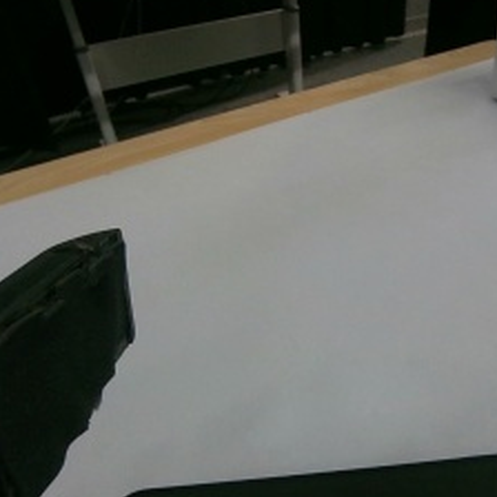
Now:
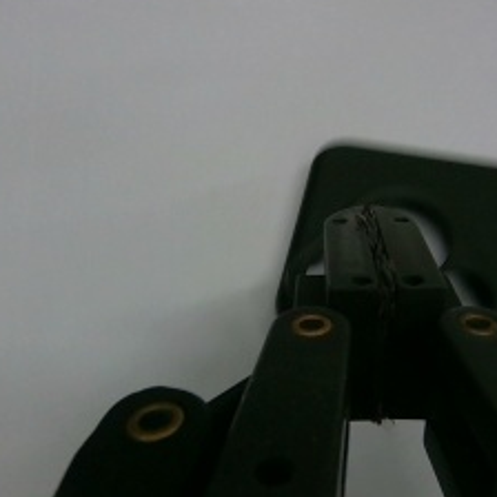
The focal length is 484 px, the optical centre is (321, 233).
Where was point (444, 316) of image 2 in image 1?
on the gripper
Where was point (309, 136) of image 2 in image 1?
[112, 477]
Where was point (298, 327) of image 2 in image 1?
on the gripper
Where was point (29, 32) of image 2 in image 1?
out of view
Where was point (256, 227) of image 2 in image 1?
out of view
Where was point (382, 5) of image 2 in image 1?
[189, 296]
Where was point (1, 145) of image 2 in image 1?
out of view
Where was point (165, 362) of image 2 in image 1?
out of view
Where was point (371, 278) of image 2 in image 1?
on the gripper
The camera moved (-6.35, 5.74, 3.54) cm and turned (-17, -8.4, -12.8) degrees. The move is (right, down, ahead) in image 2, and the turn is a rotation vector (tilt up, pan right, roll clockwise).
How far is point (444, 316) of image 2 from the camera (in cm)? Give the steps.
In image 1: it moves with the camera, so can't triangulate
Estimated depth ≈ 7.6 cm
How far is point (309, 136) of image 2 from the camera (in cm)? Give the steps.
In image 1: (112, 477)
Lens distortion: small
Without the rotation = (112, 477) rotated by (17, 8.4, 12.8) degrees = (178, 273)
Shift in y = 273 − 136 = 137 px
Pixels from centre = 273 − 233 = 40 px
Depth = (focal length × move down − pixels from centre × move ahead) ÷ shift = (484 × 5.74 − 40 × 3.54) ÷ 137 = (2778.16 − 141.6) ÷ 137 = 2636.56 ÷ 137 = 19.2 cm
